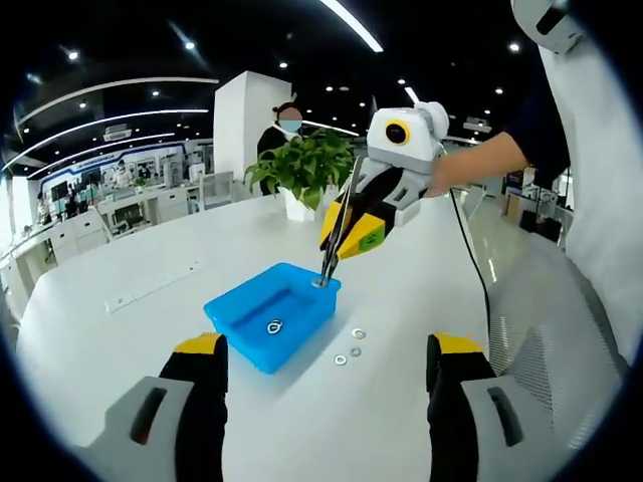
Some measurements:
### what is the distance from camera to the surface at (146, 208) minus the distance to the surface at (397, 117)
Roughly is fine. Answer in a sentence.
The depth offset of the surface at (146, 208) relative to the surface at (397, 117) is 2211 millimetres.

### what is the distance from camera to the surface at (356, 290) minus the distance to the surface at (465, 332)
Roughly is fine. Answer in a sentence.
The depth offset of the surface at (356, 290) relative to the surface at (465, 332) is 124 millimetres.

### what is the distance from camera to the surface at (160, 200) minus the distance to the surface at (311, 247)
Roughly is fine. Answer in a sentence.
The depth offset of the surface at (160, 200) relative to the surface at (311, 247) is 1331 millimetres.

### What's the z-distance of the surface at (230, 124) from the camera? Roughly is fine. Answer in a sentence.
The depth of the surface at (230, 124) is 2807 millimetres.

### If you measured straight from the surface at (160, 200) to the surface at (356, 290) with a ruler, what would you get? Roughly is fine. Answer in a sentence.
The vector from the surface at (160, 200) to the surface at (356, 290) has a length of 2557 millimetres.

